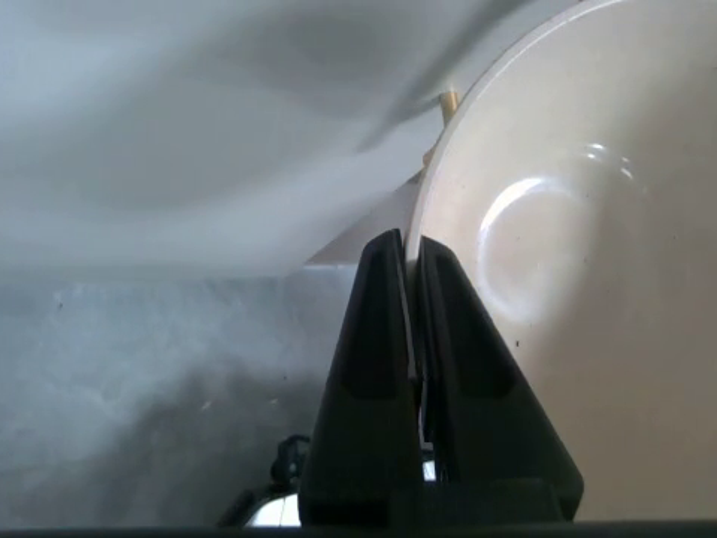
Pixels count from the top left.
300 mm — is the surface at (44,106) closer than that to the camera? yes
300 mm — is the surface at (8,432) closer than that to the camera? no
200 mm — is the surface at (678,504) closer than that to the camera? yes
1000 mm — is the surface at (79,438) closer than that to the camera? yes
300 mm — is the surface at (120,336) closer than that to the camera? no
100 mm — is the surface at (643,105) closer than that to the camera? no
